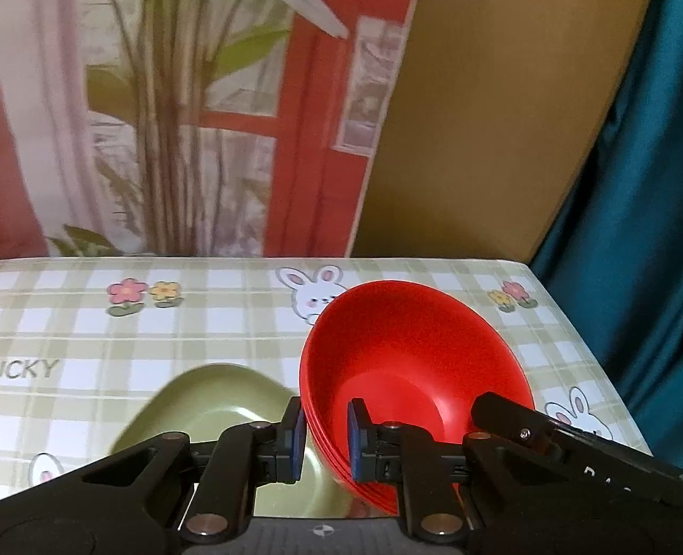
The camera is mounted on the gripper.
Work out how far the brown panel seen at column 492, row 112 is from the camera's viewpoint. (in cm) Just the number.
Answer: 45.8
Who's closer to the camera, the spot at pixel column 414, row 418 or the printed plant backdrop seen at column 145, row 112?
Answer: spot at pixel column 414, row 418
Find the depth of the green checked cloth seen at column 65, row 336. (in cm) Just the number.
Answer: 30.5
